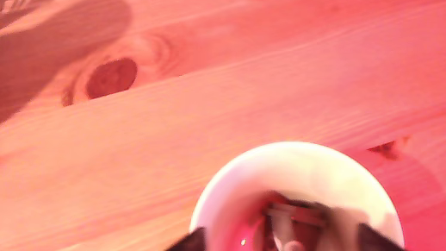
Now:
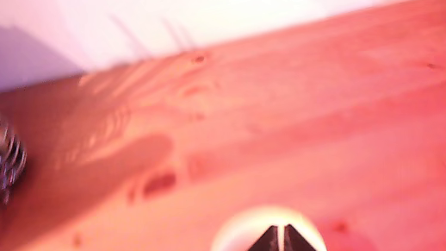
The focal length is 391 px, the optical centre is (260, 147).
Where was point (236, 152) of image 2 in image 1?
[227, 30]
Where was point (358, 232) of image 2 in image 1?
[408, 160]
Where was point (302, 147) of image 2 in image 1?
[328, 26]
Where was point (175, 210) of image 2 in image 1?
[135, 117]
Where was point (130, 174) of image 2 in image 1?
[66, 59]
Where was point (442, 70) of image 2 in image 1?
out of view
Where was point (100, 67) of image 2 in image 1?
out of view
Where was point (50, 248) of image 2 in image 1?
out of view
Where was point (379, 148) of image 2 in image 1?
[443, 31]
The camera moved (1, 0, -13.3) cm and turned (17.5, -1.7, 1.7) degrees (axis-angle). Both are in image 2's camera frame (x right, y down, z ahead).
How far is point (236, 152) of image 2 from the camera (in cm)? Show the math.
Same point in image 1: (227, 30)
Lens distortion: small
Corrected for the turn = (227, 30) rotated by (-17.5, 1.7, -1.7) degrees = (238, 154)
Parallax in x = 238 - 236 = 2 px, too small to triangulate
Estimated depth: about 43.2 cm
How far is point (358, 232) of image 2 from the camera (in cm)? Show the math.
Same point in image 1: (408, 160)
Lens distortion: small
Corrected for the turn = (408, 160) rotated by (-17.5, 1.7, -1.7) degrees = (433, 281)
Parallax in x = 433 - 358 = 75 px
Pixels from centre = 433 - 260 = 173 px
Depth = (focal length * move right - pixels from centre * move ahead) / parallax = (391 * 1 - 173 * (-13.3)) / 75 = (391 - (-2300.9)) / 75 = 2691.9 / 75 = 35.9 cm
